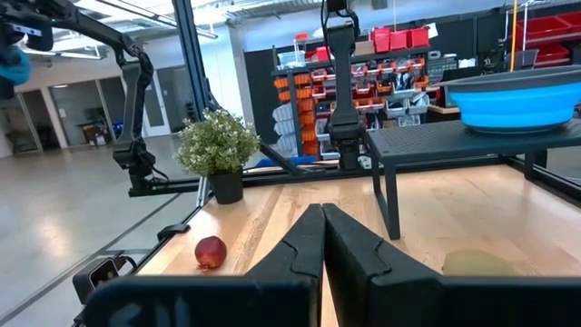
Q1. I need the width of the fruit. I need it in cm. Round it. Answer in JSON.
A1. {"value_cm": 4}

